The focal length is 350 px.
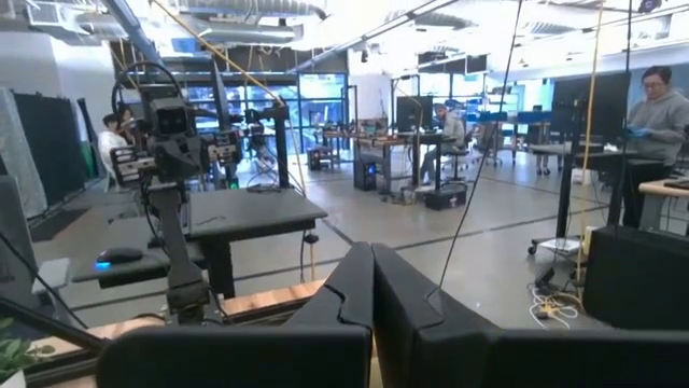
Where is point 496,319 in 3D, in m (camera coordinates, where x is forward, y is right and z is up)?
(2.275, 1.015, -0.803)

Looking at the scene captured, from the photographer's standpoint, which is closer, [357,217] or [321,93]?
[357,217]

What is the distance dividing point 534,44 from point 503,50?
420mm

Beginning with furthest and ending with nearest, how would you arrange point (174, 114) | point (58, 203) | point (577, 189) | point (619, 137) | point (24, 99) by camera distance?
point (58, 203)
point (24, 99)
point (577, 189)
point (619, 137)
point (174, 114)

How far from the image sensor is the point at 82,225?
13.580 feet

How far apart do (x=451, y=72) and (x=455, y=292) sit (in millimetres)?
3945

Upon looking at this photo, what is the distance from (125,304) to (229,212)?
1952 mm

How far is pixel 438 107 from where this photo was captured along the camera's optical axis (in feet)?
16.972

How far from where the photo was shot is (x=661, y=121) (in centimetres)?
241.5

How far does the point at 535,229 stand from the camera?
3830mm

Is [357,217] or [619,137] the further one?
[357,217]

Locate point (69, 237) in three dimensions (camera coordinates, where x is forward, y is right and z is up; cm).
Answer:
(372.3, -292.2, -43.9)

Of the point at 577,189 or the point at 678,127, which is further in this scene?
the point at 577,189

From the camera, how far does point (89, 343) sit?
68.7 centimetres

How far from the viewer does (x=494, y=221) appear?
416.4 cm

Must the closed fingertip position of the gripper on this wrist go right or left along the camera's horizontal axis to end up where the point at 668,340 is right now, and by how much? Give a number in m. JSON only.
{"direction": "right", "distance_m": 0.022}

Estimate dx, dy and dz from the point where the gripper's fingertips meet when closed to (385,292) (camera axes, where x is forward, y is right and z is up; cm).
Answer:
(-2.9, 0.0, -0.4)

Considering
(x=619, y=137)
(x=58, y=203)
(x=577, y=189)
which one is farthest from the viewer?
(x=58, y=203)

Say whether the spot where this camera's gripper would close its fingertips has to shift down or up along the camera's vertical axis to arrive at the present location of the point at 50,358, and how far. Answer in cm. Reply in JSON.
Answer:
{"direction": "down", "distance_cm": 31.6}

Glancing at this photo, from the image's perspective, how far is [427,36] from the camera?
17.707 feet

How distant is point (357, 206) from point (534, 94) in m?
3.123

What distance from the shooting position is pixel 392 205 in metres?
5.021

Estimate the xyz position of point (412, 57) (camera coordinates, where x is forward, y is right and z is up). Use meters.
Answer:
(5.521, 1.128, 2.197)

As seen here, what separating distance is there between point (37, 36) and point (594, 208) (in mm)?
7501

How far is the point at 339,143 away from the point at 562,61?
142.25 inches

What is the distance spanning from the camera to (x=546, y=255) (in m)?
3.114

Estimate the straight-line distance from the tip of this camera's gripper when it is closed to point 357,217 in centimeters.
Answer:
441.8
